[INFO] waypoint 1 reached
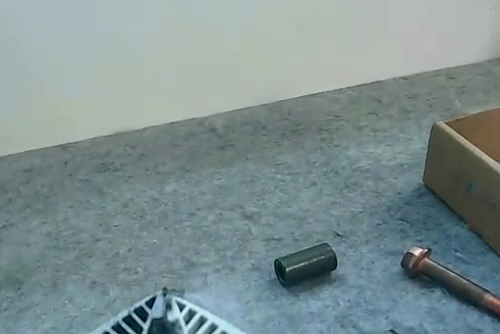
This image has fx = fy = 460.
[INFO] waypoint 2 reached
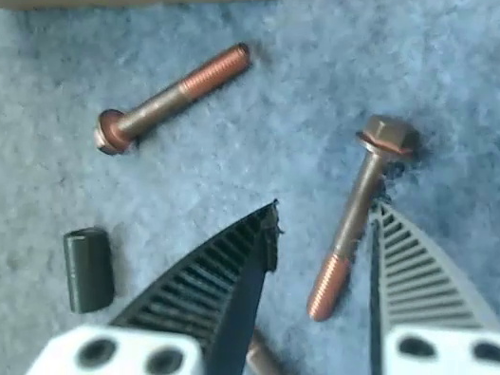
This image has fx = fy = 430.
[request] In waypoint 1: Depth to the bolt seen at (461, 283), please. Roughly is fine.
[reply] Approximately 26 cm.
